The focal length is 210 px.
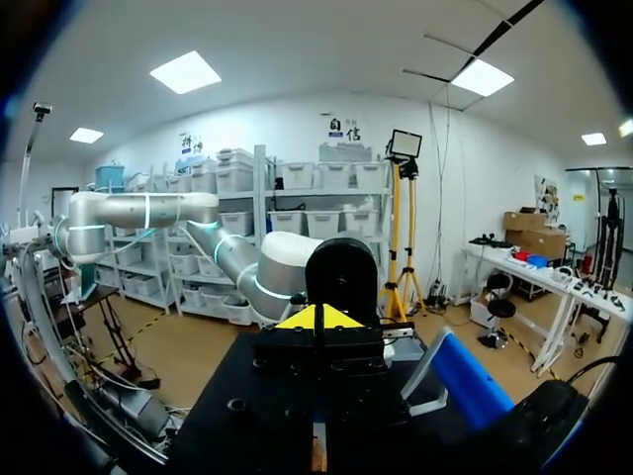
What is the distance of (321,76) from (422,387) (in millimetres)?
2511

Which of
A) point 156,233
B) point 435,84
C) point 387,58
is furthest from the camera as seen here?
point 156,233

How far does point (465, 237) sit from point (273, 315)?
2823 mm

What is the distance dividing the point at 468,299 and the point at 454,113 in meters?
2.567

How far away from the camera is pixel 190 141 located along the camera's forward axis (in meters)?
2.234

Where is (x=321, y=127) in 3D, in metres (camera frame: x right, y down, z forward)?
(0.012, -1.201, 2.202)

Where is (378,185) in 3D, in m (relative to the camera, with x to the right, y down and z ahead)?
(0.501, -0.399, 1.747)

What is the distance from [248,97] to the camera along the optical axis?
2106 mm

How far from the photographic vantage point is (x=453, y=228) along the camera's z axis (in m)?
2.304

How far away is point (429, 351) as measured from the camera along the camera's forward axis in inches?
11.62

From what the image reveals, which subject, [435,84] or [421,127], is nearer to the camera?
[435,84]

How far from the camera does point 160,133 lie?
7.311ft

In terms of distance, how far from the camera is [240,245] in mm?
458

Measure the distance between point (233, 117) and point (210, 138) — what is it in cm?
40.8

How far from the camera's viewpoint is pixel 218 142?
2238 millimetres

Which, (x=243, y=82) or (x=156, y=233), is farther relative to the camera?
(x=156, y=233)

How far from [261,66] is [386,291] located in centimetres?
245.7

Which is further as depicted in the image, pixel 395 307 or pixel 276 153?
pixel 276 153

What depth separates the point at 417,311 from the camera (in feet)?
7.058

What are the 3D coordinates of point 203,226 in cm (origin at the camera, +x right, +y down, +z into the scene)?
(-33.6, -1.5, 53.0)

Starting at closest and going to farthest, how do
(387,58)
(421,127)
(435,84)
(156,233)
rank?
(387,58) → (435,84) → (156,233) → (421,127)

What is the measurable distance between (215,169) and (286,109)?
3.702 feet

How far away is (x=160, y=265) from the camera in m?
2.136
